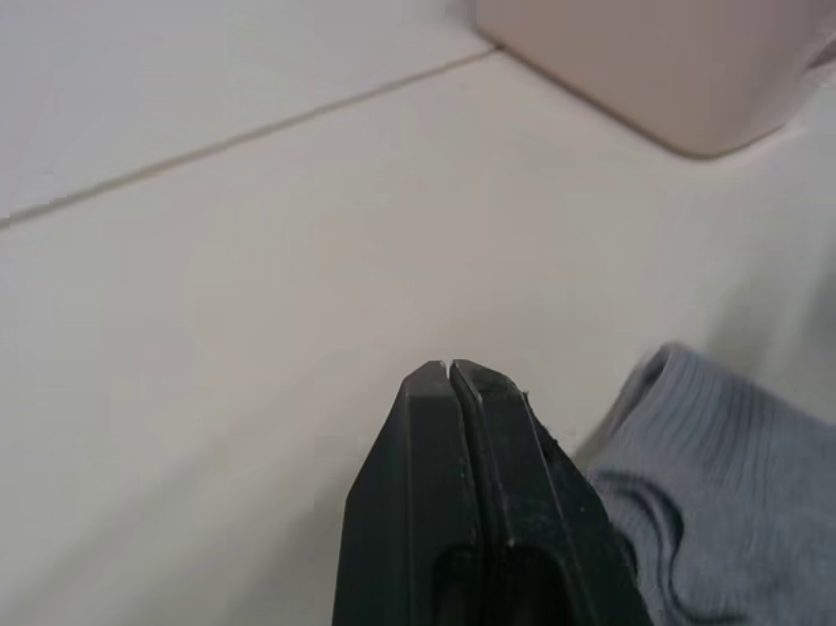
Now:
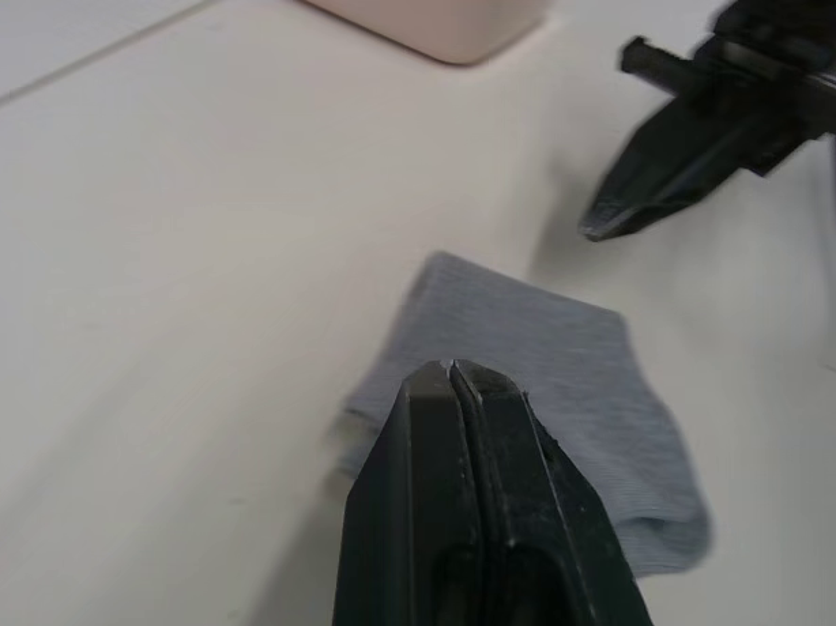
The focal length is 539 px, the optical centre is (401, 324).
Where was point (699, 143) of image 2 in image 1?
out of view
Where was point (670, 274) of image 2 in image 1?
out of view
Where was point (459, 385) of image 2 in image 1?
on the gripper
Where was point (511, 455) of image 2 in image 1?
on the gripper
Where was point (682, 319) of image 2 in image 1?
out of view
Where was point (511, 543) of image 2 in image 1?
on the gripper
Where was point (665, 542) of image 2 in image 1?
out of view
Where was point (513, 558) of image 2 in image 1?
on the gripper
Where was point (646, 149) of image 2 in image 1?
out of view
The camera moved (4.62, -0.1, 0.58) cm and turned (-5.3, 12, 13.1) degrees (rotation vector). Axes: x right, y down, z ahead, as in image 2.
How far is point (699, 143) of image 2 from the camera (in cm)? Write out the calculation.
Match in image 1: out of view, so can't triangulate
Estimated depth ≈ 17.4 cm
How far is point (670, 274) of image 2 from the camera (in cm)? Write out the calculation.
Match in image 1: out of view, so can't triangulate
Estimated depth ≈ 25.2 cm
